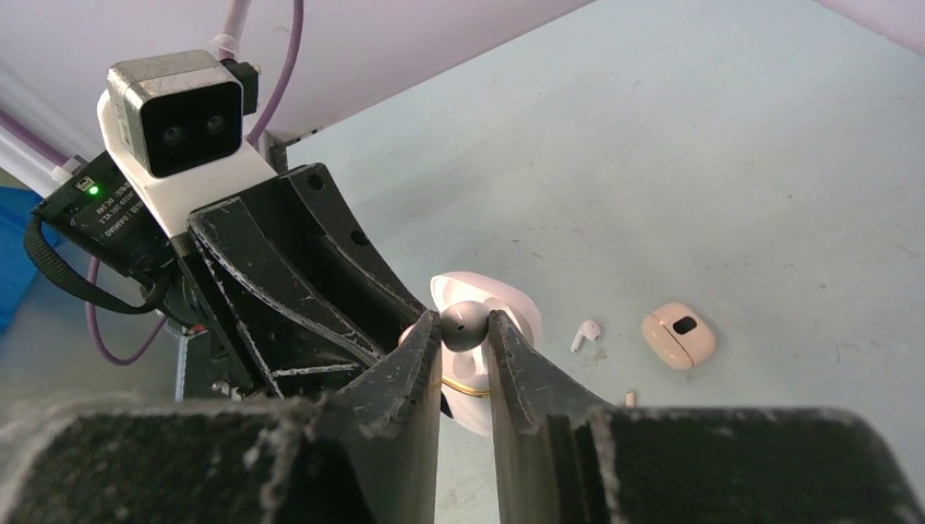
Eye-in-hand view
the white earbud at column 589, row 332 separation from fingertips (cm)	29
